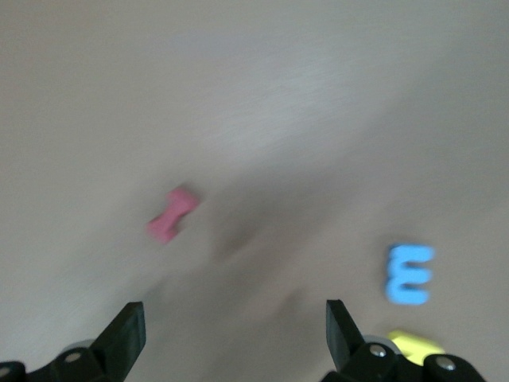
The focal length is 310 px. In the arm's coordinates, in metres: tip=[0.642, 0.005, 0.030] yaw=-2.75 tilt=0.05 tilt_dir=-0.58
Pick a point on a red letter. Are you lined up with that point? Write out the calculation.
Red letter: at (172, 214)
Where the gripper would land: (240, 279)
Error right in the picture ~ -0.043 m
Error up in the picture ~ 0.044 m
Picture right, in the arm's axes = (cos(yaw), sin(yaw)) = (cos(-2.75), sin(-2.75)) = (-0.924, -0.382)
Picture up, in the arm's axes = (-sin(yaw), cos(yaw)) = (0.382, -0.924)
Move = error right * picture right + error up * picture up = -0.043 * (-0.924, -0.382) + 0.044 * (0.382, -0.924) = (0.057, -0.024) m
Target = tip + move = (0.642, 0.005) + (0.057, -0.024) = (0.699, -0.019) m
Length of the move = sqrt(0.057**2 + (-0.024)**2) = 0.062 m
Lined up (within 0.02 m)? 0.062 >= 0.02, so no
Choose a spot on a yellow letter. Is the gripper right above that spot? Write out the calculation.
Yellow letter: at (415, 345)
Where the gripper would land: (240, 279)
Error right in the picture ~ 0.114 m
Error up in the picture ~ -0.044 m
Picture right, in the arm's axes = (cos(yaw), sin(yaw)) = (cos(-2.75), sin(-2.75)) = (-0.924, -0.382)
Picture up, in the arm's axes = (-sin(yaw), cos(yaw)) = (0.382, -0.924)
Move = error right * picture right + error up * picture up = 0.114 * (-0.924, -0.382) + (-0.044) * (0.382, -0.924) = (-0.122, -0.003) m
Target = tip + move = (0.642, 0.005) + (-0.122, -0.003) = (0.520, 0.002) m
Length of the move = sqrt((-0.122)**2 + (-0.003)**2) = 0.122 m
Lined up (within 0.02 m)? 0.122 >= 0.02, so no
